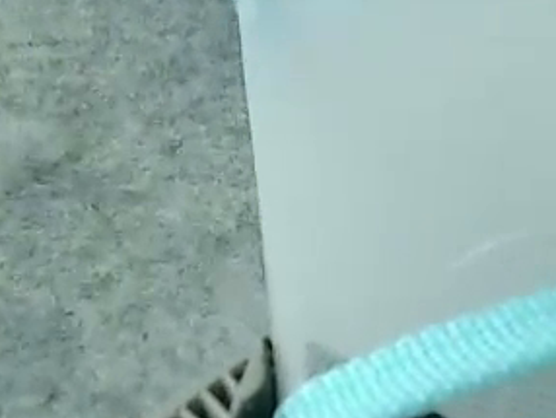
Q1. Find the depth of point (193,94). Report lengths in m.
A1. about 0.269 m

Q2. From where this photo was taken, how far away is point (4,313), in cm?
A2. about 23.5 cm

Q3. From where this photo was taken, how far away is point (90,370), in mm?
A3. about 224 mm

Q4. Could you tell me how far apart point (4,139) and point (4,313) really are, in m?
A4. about 0.057 m

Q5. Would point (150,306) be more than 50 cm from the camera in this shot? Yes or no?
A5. no

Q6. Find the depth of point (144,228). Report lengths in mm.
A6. about 245 mm

